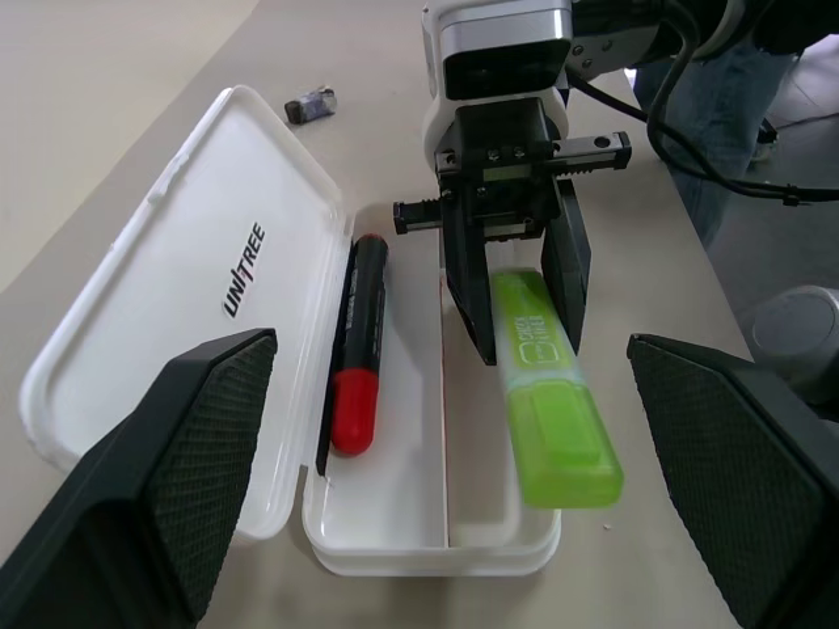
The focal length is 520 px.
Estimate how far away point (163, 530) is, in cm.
6.0
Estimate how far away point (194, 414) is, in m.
0.067
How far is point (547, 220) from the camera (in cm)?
20.3
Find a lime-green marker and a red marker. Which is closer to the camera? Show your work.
Lime-green marker: pixel (566, 461), depth ≈ 13.3 cm
Red marker: pixel (357, 380), depth ≈ 21.5 cm
Comparison: 13.3 < 21.5
Answer: lime-green marker
